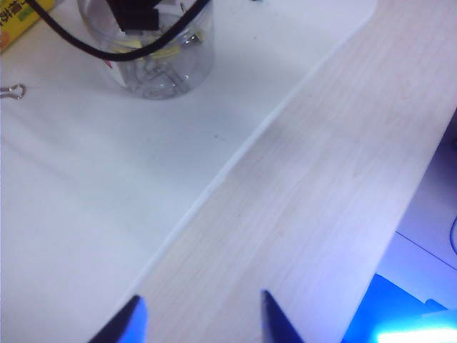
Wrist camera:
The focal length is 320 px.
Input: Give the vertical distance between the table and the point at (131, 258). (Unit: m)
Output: 0.00 meters
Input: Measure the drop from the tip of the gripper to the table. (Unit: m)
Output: 0.14 meters
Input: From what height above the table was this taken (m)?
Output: 0.24 meters
